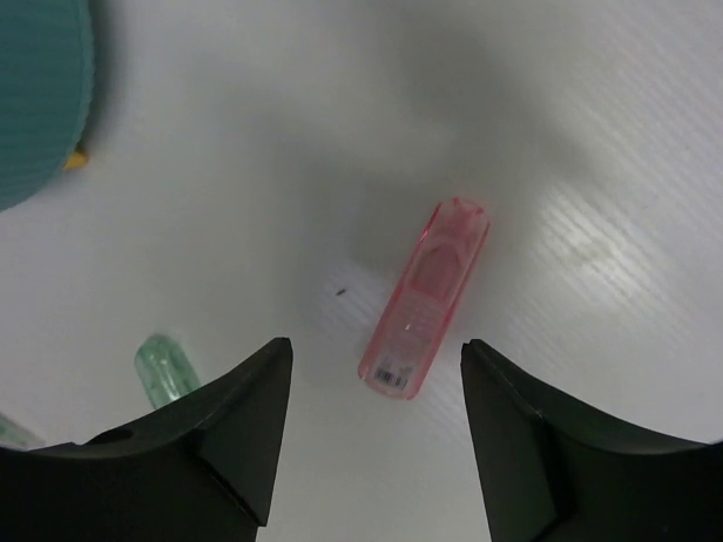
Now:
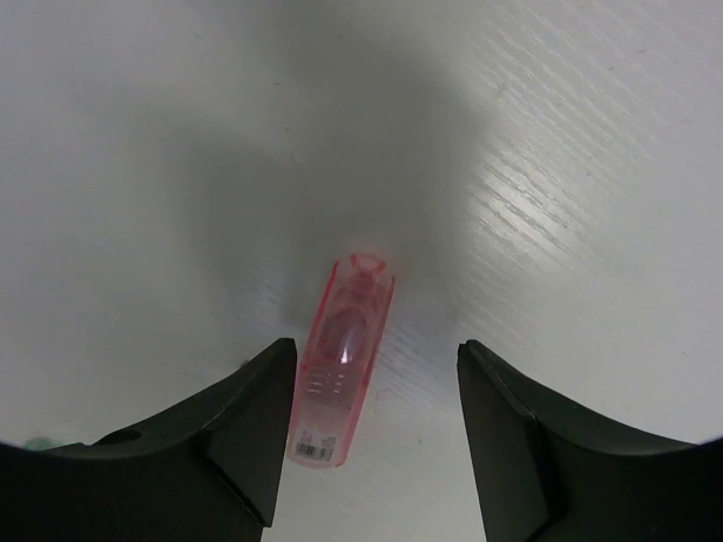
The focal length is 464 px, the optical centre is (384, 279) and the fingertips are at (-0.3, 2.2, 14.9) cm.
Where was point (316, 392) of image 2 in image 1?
[402, 320]
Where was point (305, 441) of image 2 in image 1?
[385, 367]
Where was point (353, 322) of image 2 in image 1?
[447, 257]
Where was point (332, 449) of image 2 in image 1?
[407, 380]
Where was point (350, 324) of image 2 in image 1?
[444, 258]
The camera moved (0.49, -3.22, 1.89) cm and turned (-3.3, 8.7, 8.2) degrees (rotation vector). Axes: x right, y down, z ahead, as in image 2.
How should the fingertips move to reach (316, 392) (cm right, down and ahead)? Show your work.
Same point in image 1: (402, 320)
Lens distortion: small
With the camera's turn undone = (402, 320) rotated by (3.3, -8.7, -8.2) degrees = (335, 295)
Parallax in y = 295 - 392 = -97 px
Pixels from centre = 295 - 279 = 16 px
Depth = (focal length * move down - pixels from centre * move ahead) / parallax = (464 * (-3.22) - 16 * 1.89) / (-97) = (-1494.08 - 30.24) / (-97) = -1524.32 / (-97) = 15.7 cm
Right of the camera = (x - centre x) * depth / focal length = (316 - 384) * 15.7 / 464 = -2.3 cm
Down from the camera = (y - centre y) * depth / focal length = (392 - 279) * 15.7 / 464 = 3.8 cm
From the fingertips = (right, down, depth) - fingertips = (-2.3, 3.8, 15.7) - (-0.3, 2.2, 14.9) = (-2.0, 1.6, 0.8) cm
Would the fingertips close on that exact spot? maybe
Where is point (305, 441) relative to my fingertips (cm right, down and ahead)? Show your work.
Same point in image 1: (385, 367)
Lens distortion: small
With the camera's turn undone = (385, 367) rotated by (3.3, -8.7, -8.2) degrees = (325, 344)
Parallax in y = 344 - 441 = -97 px
Pixels from centre = 344 - 279 = 65 px
Depth = (focal length * move down - pixels from centre * move ahead) / parallax = (464 * (-3.22) - 65 * 1.89) / (-97) = (-1494.08 - 122.85) / (-97) = -1616.93 / (-97) = 16.7 cm
Right of the camera = (x - centre x) * depth / focal length = (305 - 384) * 16.7 / 464 = -2.8 cm
Down from the camera = (y - centre y) * depth / focal length = (441 - 279) * 16.7 / 464 = 5.8 cm
From the fingertips = (right, down, depth) - fingertips = (-2.8, 5.8, 16.7) - (-0.3, 2.2, 14.9) = (-2.5, 3.6, 1.8) cm
Would the fingertips close on that exact spot? no
